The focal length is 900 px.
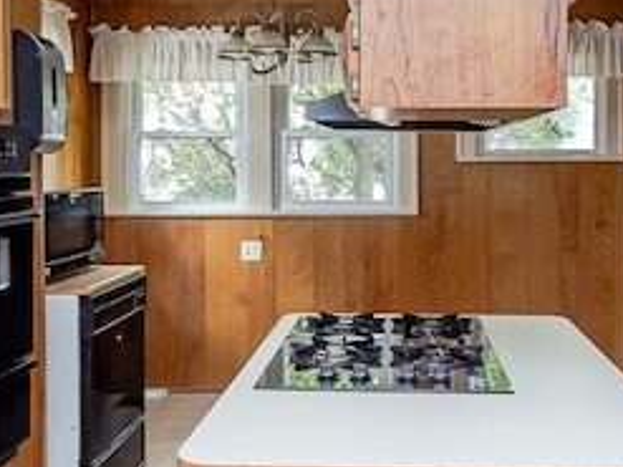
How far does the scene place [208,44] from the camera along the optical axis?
4.89 m

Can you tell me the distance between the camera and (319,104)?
2370mm

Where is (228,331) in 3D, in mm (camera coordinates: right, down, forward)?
(-443, 535, 5098)

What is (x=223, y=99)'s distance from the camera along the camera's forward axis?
5088 mm

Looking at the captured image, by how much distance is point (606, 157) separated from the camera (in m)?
4.78

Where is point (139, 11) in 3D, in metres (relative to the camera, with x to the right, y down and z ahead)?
(-0.93, -1.23, 5.06)

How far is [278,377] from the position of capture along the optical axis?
2.10 meters

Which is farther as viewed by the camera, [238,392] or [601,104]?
[601,104]

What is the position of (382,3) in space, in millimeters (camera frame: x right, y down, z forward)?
(117, -378, 1466)

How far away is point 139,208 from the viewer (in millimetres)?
5147

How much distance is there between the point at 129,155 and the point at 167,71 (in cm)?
53

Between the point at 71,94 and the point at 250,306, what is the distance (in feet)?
4.78

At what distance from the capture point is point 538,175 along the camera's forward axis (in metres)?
4.82

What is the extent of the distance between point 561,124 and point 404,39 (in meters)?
3.60

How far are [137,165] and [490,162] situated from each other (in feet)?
6.42

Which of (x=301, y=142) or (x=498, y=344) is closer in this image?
(x=498, y=344)

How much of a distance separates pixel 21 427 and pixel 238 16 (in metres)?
2.86

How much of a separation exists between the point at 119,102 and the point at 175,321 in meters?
1.25

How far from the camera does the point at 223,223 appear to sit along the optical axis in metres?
5.06

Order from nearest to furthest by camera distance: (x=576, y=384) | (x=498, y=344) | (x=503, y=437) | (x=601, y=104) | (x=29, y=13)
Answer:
(x=503, y=437) < (x=576, y=384) < (x=498, y=344) < (x=29, y=13) < (x=601, y=104)

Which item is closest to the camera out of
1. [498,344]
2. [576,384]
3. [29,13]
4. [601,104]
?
[576,384]

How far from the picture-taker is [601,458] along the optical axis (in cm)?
148
